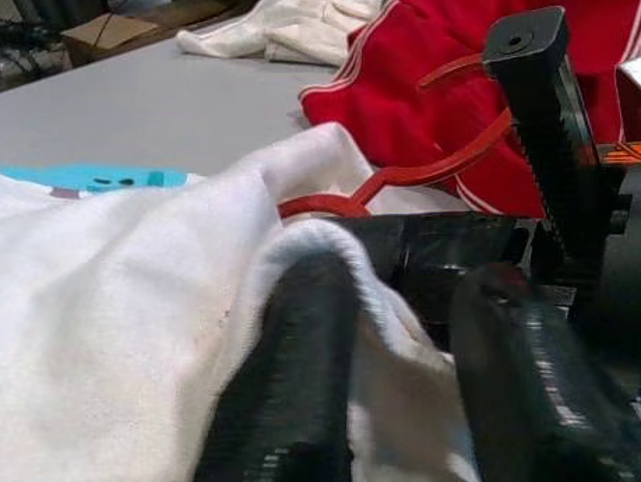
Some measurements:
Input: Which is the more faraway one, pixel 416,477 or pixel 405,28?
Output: pixel 405,28
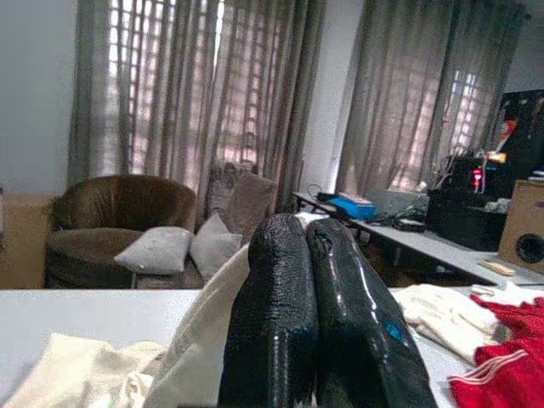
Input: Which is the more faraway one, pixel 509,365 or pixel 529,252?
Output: pixel 529,252
